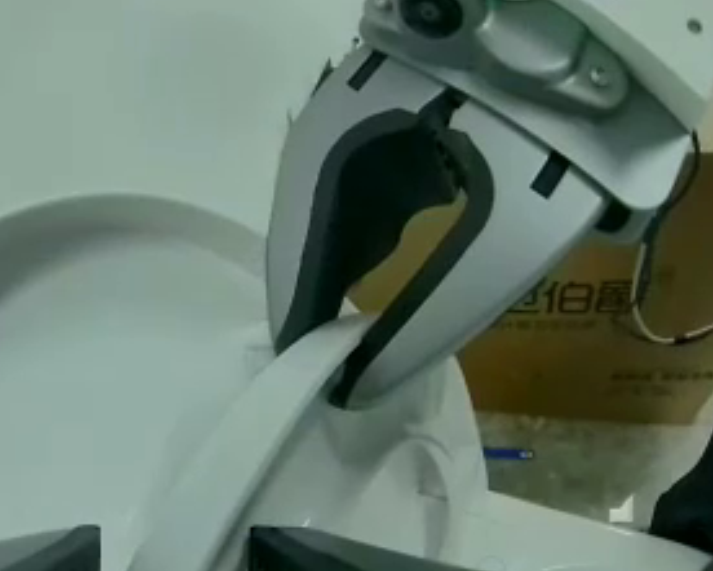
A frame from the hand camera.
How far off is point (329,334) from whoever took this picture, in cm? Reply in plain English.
Roughly 13.5 centimeters from the viewpoint.
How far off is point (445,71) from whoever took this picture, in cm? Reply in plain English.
Roughly 12.5 centimeters from the viewpoint.
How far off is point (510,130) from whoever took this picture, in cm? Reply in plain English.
Roughly 11.9 centimeters from the viewpoint.
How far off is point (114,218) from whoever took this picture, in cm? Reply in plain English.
Roughly 17.2 centimeters from the viewpoint.
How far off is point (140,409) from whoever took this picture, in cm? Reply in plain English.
Roughly 18.2 centimeters from the viewpoint.
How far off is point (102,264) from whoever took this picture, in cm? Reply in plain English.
Roughly 16.9 centimeters from the viewpoint.
